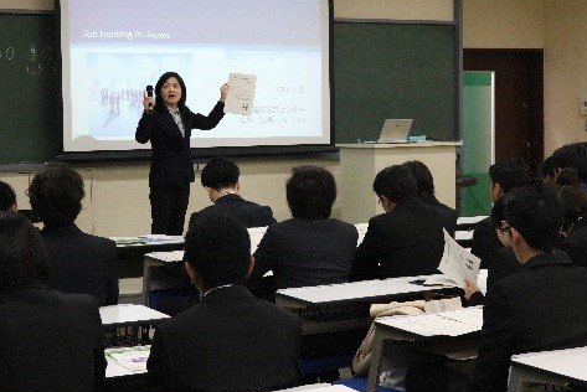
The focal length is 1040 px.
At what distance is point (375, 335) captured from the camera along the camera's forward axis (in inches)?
137

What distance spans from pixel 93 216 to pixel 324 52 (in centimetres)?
243

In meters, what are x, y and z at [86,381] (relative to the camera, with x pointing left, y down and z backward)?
(0.53, 0.48, -2.69)

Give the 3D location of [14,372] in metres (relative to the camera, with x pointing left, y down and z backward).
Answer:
(0.69, 0.44, -2.59)

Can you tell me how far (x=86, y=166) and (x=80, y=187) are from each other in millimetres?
4369

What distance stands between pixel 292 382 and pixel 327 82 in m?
6.41

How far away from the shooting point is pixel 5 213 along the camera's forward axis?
2718 mm

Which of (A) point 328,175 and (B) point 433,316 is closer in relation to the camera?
(B) point 433,316

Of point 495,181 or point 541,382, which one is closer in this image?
point 541,382

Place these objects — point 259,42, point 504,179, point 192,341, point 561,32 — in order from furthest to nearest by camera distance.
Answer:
point 561,32, point 259,42, point 504,179, point 192,341

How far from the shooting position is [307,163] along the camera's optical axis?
29.6 feet

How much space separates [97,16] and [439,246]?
4.15 meters

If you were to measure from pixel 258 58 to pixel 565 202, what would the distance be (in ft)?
15.7

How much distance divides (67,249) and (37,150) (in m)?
4.35

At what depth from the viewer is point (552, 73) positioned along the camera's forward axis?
11.6m

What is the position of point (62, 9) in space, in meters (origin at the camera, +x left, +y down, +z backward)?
(1.72, -1.39, -7.76)

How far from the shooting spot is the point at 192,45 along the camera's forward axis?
27.3 feet

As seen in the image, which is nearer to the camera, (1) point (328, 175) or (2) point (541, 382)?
(2) point (541, 382)

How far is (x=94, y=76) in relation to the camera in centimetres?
796

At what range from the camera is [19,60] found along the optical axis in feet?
25.6

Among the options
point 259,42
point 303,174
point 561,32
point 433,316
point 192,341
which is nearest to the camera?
point 192,341

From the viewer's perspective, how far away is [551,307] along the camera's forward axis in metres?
3.00

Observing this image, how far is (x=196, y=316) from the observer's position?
264cm
